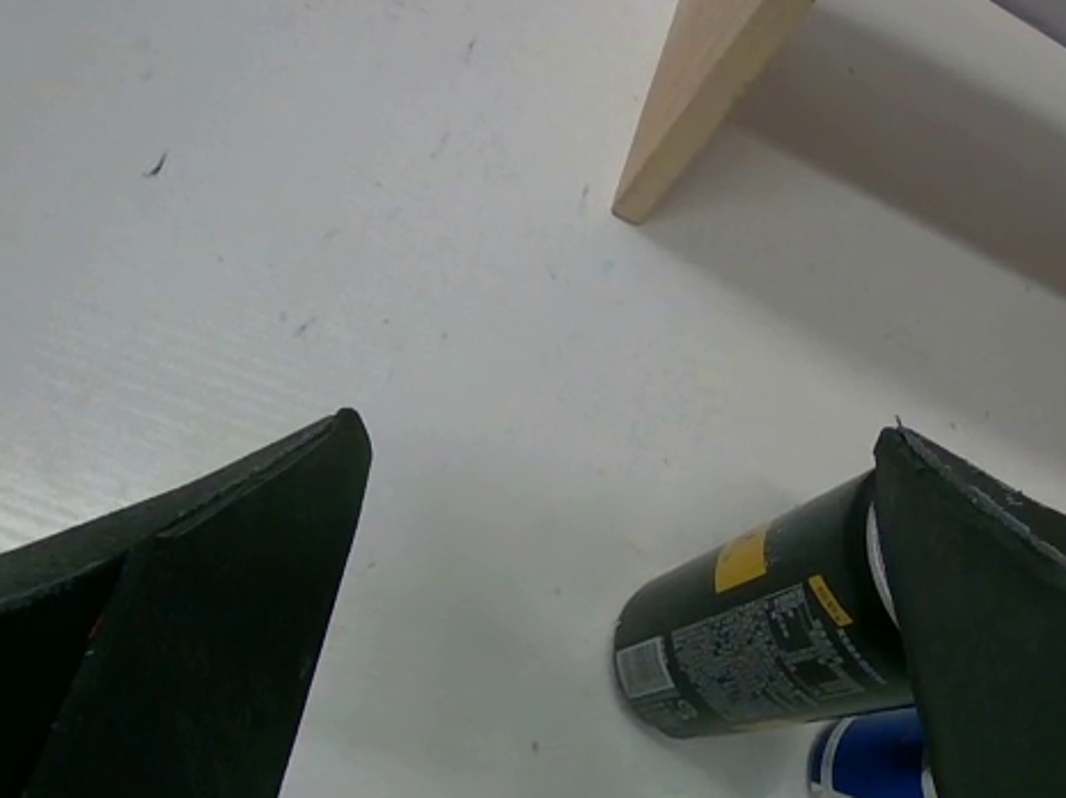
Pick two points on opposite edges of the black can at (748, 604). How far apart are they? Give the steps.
True span: about 5.1 cm
Edges: (736, 539), (771, 724)
Apparent span = sqrt((771 - 736)^2 + (724 - 539)^2) = 188 px
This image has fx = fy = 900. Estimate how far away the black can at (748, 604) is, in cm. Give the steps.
Distance = focal length * true span / apparent span = 900 * 5.1 / 188 = 24.4 cm
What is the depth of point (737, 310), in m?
0.405
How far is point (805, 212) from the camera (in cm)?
45.0
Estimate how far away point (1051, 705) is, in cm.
8.3
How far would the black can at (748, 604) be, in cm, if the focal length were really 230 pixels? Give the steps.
Distance = focal length * true span / apparent span = 230 * 5.1 / 188 = 6.2 cm
